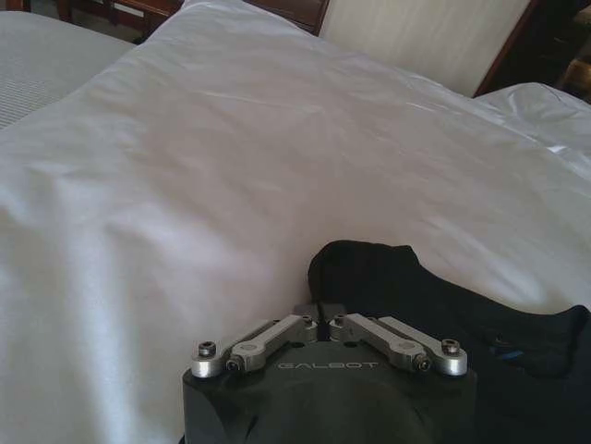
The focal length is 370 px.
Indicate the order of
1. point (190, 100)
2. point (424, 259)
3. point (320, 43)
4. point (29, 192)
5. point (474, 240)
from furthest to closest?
point (320, 43) → point (190, 100) → point (474, 240) → point (424, 259) → point (29, 192)

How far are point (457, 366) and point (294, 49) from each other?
0.841m

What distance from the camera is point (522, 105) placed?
4.152 ft

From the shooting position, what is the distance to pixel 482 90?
315.7cm

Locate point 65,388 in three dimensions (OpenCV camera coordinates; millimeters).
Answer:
(-98, 68, 153)

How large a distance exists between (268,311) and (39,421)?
0.116 m

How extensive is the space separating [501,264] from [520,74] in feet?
10.913

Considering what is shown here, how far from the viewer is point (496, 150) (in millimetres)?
705

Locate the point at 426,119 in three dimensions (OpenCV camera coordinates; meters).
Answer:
(0.249, -0.207, 0.705)

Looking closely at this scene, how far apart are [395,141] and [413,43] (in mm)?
2938

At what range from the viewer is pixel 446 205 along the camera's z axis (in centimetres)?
41.9

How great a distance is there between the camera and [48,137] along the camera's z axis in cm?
28.1

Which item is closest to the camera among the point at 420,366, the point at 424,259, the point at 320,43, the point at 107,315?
the point at 420,366

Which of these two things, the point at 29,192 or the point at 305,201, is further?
the point at 305,201

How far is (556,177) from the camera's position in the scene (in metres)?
0.653

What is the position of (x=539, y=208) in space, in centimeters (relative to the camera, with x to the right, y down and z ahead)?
(34.7, -2.6, 52.0)

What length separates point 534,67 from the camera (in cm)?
289.5

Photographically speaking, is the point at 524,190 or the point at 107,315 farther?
the point at 524,190

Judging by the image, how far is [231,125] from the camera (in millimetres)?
413

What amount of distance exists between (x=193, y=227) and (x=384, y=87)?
0.705 metres

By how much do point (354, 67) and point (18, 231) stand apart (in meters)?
0.861

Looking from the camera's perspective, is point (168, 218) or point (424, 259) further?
point (424, 259)

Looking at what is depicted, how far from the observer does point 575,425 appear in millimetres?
235
